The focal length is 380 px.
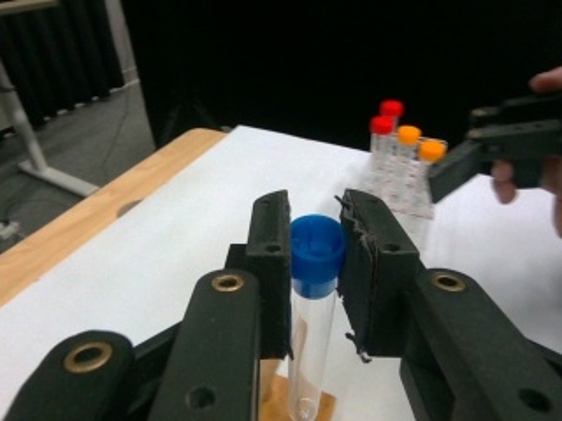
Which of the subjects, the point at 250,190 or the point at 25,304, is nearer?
the point at 25,304

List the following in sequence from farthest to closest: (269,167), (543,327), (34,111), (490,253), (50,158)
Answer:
(34,111) → (50,158) → (269,167) → (490,253) → (543,327)

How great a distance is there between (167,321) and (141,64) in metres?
1.35

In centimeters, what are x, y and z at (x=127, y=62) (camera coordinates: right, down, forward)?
(-105.4, -101.7, 259.9)

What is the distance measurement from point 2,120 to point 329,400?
1801 mm

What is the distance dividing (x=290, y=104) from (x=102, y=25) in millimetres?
1708

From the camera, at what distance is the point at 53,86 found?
2.15m

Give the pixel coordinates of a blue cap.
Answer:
[315,255]

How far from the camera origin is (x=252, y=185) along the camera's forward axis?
20.39 inches

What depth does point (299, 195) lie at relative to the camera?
497 mm

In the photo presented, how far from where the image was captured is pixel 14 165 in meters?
1.78

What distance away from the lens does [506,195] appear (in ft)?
0.82

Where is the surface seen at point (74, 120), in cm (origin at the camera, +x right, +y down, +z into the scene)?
(-119.8, -52.4, 219.6)

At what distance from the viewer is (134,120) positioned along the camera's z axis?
219.5 cm

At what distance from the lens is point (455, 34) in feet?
2.75

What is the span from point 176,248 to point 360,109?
801 millimetres

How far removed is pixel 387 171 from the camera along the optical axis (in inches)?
16.06

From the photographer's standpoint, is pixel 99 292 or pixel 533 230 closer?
pixel 99 292
